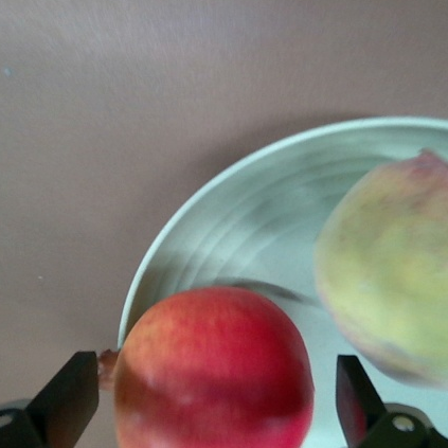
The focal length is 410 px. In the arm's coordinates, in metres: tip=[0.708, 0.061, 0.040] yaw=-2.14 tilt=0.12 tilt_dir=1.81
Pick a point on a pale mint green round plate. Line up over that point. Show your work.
Pale mint green round plate: pixel (255, 225)
Spot straight below the gripper: (220, 363)
Error right in the image ≈ 0.013 m
Error up in the image ≈ 0.050 m
Image right, in the arm's axes = (cos(yaw), sin(yaw)) = (cos(-2.14), sin(-2.14)) = (-0.539, -0.842)
Image up, in the arm's axes = (-sin(yaw), cos(yaw)) = (0.842, -0.539)
Move = error right × image right + error up × image up = 0.013 × (-0.539, -0.842) + 0.050 × (0.842, -0.539) = (0.035, -0.038) m
New position = tip + move = (0.708, 0.061) + (0.035, -0.038) = (0.743, 0.023) m
Length of the move = √(0.035² + (-0.038)²) = 0.052 m
Lined up to begin with (within 0.02 m)? 0.052 ≥ 0.02, so no
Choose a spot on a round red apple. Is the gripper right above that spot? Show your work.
Round red apple: pixel (212, 377)
Spot straight below the gripper: (220, 363)
Error right in the image ≈ 0.002 m
Error up in the image ≈ 0.012 m, ignoring height (the point only appears below the landing spot because of the viewpoint)
Image right, in the arm's axes = (cos(yaw), sin(yaw)) = (cos(-2.14), sin(-2.14)) = (-0.539, -0.842)
Image up, in the arm's axes = (-sin(yaw), cos(yaw)) = (0.842, -0.539)
Move = error right × image right + error up × image up = 0.002 × (-0.539, -0.842) + 0.012 × (0.842, -0.539) = (0.009, -0.008) m
New position = tip + move = (0.708, 0.061) + (0.009, -0.008) = (0.717, 0.053) m
Length of the move = √(0.009² + (-0.008)²) = 0.012 m
Lined up (within 0.02 m)? 0.012 < 0.02, so yes
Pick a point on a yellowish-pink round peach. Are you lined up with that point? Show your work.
Yellowish-pink round peach: pixel (440, 276)
Spot straight below the gripper: (220, 363)
Error right in the image ≈ 0.066 m
Error up in the image ≈ 0.052 m
Image right, in the arm's axes = (cos(yaw), sin(yaw)) = (cos(-2.14), sin(-2.14)) = (-0.539, -0.842)
Image up, in the arm's axes = (-sin(yaw), cos(yaw)) = (0.842, -0.539)
Move = error right × image right + error up × image up = 0.066 × (-0.539, -0.842) + 0.052 × (0.842, -0.539) = (0.008, -0.084) m
New position = tip + move = (0.708, 0.061) + (0.008, -0.084) = (0.716, -0.023) m
Length of the move = √(0.008² + (-0.084)²) = 0.084 m
Lined up (within 0.02 m)? 0.084 ≥ 0.02, so no
